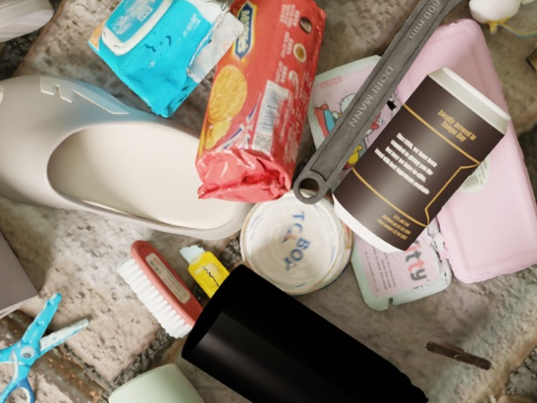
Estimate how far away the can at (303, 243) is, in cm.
72.7
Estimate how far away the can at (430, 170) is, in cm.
66.7
